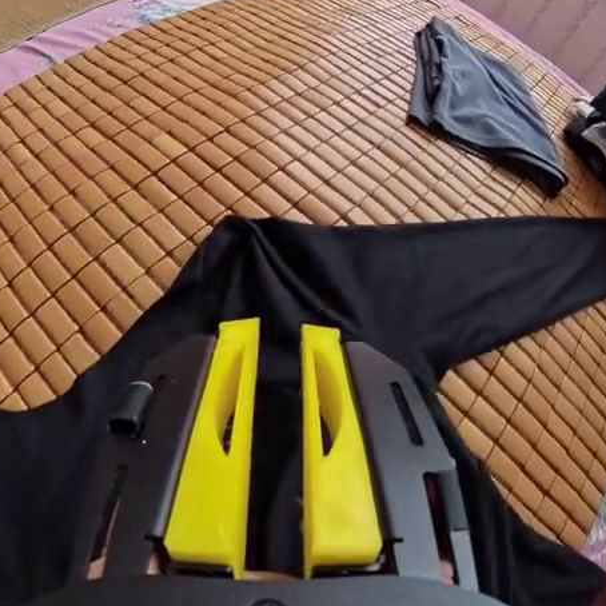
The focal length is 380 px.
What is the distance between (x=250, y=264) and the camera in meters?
0.321

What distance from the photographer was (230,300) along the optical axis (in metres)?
0.305

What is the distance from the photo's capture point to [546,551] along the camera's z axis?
26.1 centimetres

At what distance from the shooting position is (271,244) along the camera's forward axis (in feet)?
1.105

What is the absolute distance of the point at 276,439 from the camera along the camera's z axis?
0.854ft

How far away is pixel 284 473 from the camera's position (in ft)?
0.818

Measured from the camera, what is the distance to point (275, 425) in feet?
0.869
